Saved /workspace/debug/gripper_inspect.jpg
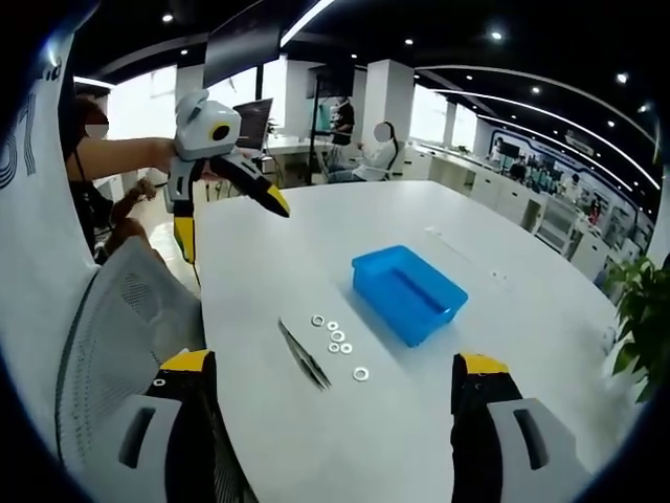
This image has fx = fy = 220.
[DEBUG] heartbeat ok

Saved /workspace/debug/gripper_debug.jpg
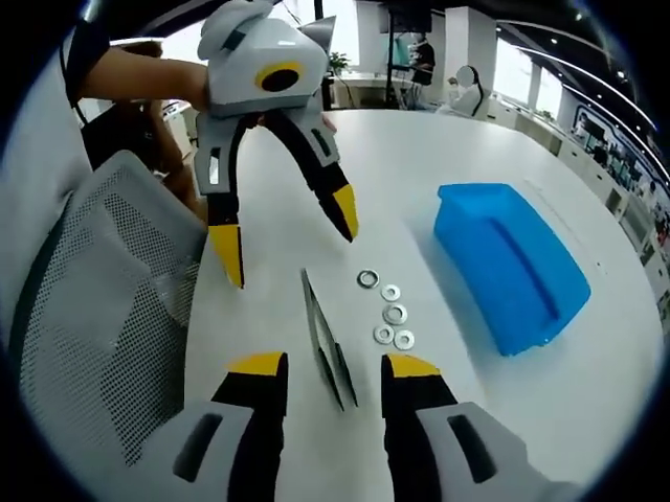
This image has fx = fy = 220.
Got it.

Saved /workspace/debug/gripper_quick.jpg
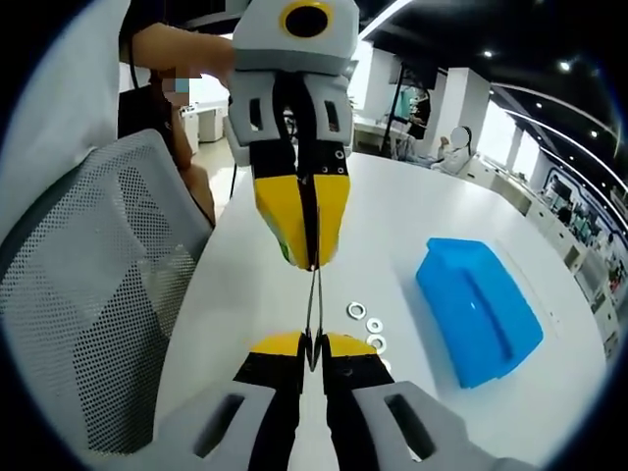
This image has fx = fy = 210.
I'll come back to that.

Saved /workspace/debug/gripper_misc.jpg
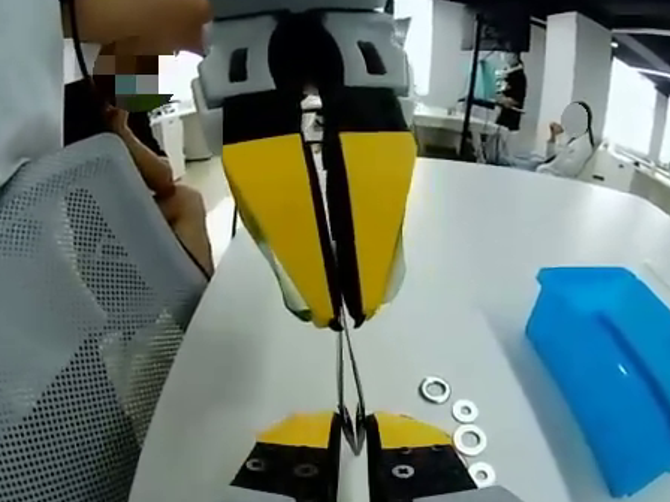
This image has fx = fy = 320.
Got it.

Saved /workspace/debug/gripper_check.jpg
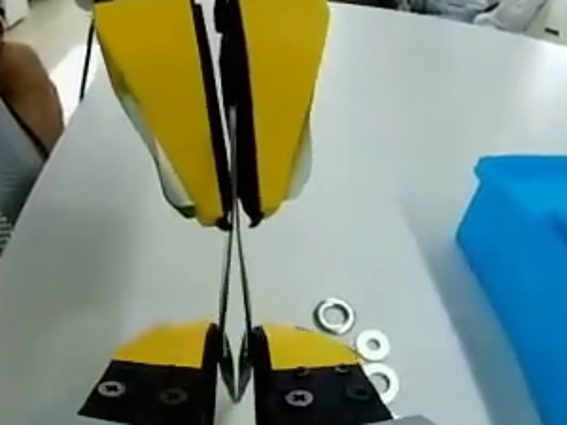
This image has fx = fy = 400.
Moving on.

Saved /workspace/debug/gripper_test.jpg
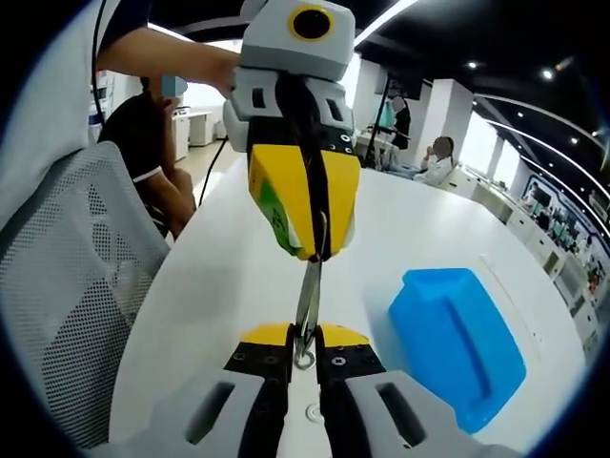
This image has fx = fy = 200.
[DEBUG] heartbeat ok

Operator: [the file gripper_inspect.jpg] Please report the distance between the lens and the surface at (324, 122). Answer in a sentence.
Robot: I'd say 1.74 m.
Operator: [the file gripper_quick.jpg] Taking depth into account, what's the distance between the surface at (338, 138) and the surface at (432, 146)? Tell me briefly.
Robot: ~4.78 m
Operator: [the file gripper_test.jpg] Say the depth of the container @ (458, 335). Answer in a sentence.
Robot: I'd say 0.17 m.
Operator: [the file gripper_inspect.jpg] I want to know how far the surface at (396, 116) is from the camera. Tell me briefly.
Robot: Looks like 3.65 m.
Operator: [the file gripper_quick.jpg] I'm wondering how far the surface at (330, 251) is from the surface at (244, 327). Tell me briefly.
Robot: Approximately 0.11 m.
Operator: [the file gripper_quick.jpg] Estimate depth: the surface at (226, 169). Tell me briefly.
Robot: Roughly 2.30 m.
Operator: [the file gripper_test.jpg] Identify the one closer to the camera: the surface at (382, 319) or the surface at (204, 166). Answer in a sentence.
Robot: That's the surface at (382, 319).
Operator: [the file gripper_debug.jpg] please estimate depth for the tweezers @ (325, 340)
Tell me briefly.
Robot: 0.15 m.
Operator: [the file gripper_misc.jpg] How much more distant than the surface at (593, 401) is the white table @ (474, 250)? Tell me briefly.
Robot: 0.19 m behind.
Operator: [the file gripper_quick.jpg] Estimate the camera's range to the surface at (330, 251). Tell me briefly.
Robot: Close to 0.10 m.
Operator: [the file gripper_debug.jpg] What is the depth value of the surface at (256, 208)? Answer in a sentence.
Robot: It's roughly 0.26 m from the lens.
